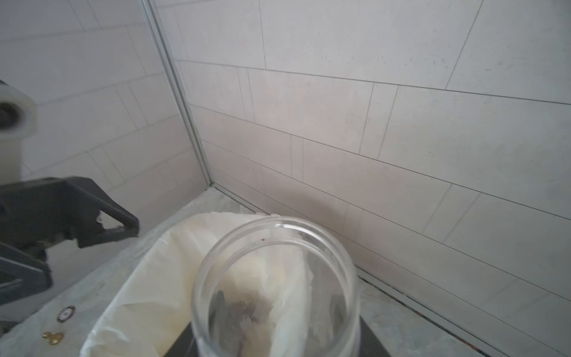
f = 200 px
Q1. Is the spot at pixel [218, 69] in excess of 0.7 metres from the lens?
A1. No.

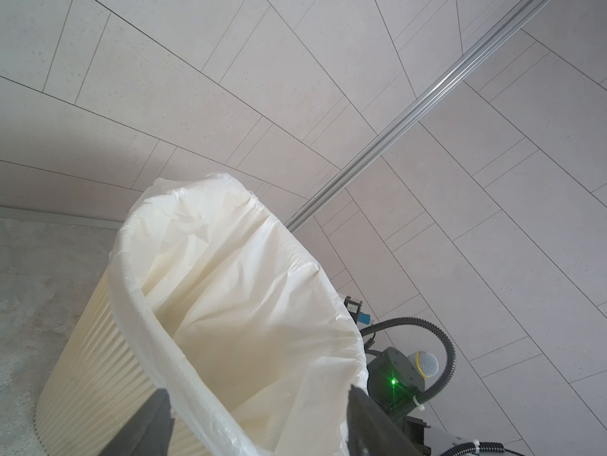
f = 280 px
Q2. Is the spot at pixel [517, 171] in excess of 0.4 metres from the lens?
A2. Yes.

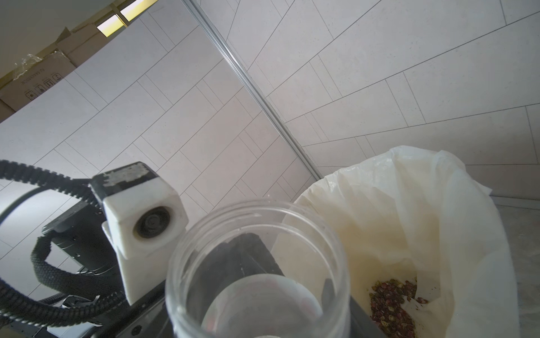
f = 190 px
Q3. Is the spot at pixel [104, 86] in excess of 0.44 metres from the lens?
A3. Yes.

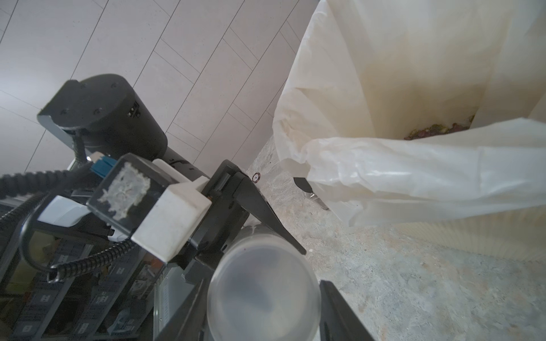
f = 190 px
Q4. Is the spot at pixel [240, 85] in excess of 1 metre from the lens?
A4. No.

